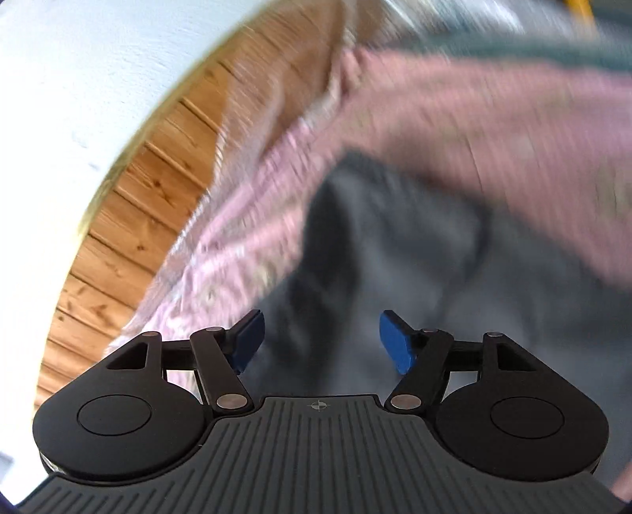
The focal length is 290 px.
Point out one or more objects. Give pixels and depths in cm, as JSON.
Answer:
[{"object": "grey-blue cotton garment", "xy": [415, 253], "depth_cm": 21.6}]

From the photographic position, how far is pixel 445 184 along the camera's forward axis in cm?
22.6

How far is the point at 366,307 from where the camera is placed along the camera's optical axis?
0.727 feet

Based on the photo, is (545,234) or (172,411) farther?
(545,234)

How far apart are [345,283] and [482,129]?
0.18 m

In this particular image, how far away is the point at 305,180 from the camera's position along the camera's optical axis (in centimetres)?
35.5

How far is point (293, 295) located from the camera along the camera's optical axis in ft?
0.91

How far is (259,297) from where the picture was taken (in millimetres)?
309

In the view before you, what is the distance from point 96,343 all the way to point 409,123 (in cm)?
59.7

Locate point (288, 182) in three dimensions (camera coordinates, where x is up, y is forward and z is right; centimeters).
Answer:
(9.7, 37.5, -4.6)

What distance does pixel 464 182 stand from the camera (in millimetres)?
213

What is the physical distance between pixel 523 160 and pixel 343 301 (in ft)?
0.61

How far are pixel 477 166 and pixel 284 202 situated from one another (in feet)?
0.75

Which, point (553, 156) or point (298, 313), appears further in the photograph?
point (298, 313)

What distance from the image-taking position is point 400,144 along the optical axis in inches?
11.21

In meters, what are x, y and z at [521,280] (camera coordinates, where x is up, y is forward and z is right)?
(-0.014, 0.151, 0.120)

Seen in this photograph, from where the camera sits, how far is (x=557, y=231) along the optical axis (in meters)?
0.15

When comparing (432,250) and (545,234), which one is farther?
(432,250)
